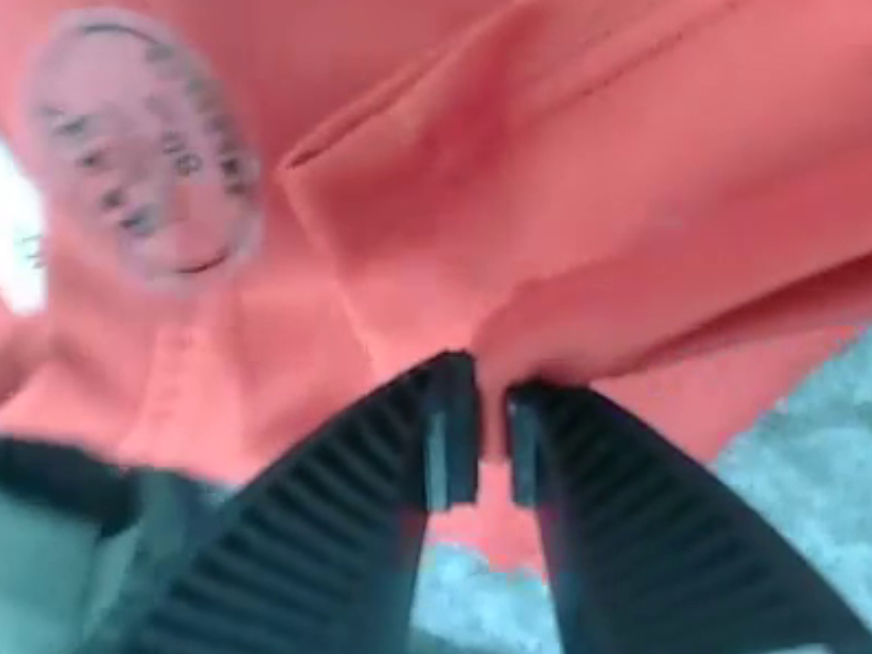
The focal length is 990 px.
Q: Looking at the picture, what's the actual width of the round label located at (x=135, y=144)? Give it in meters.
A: 0.036 meters
